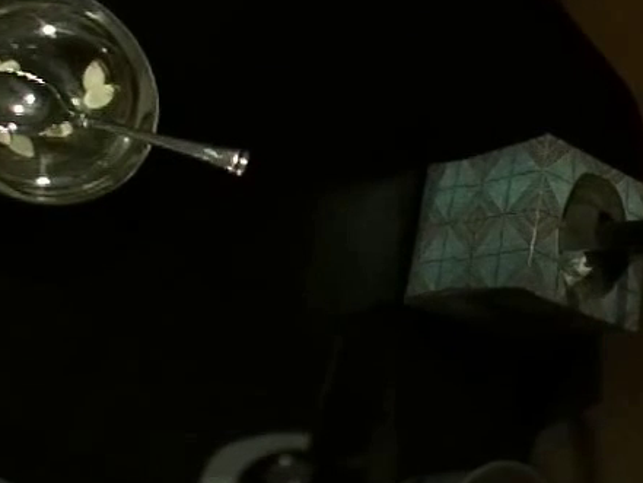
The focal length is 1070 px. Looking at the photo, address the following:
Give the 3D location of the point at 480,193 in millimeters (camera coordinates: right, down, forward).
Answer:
(114, -34, 750)

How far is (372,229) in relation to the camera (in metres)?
0.78

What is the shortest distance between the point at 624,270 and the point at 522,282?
99 mm

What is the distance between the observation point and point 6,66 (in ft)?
2.03

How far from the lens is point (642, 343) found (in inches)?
32.73

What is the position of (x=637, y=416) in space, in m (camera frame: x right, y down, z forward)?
(0.241, 0.133, 0.787)

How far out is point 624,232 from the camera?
2.260 ft

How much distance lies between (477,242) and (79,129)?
0.882ft

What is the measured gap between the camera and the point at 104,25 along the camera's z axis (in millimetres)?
639

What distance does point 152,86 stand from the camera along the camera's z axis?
64.9 centimetres

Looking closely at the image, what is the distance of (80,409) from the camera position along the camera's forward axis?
25.42 inches

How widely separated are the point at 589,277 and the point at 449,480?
194mm

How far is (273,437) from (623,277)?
265 mm

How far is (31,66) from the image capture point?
62.9 centimetres

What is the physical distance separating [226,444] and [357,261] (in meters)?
0.16

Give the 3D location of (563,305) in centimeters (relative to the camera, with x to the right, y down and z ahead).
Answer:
(16.3, 4.3, 70.1)

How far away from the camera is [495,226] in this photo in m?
0.72
